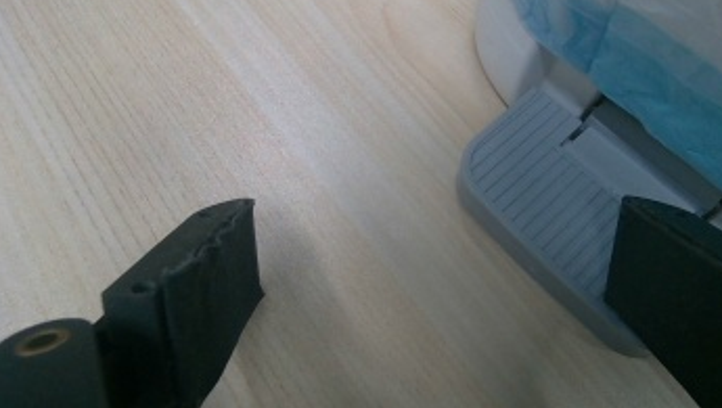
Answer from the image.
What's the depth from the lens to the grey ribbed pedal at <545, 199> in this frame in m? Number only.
0.106

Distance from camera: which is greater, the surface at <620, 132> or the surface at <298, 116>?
surface at <298, 116>

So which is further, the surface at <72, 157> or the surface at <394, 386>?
surface at <72, 157>

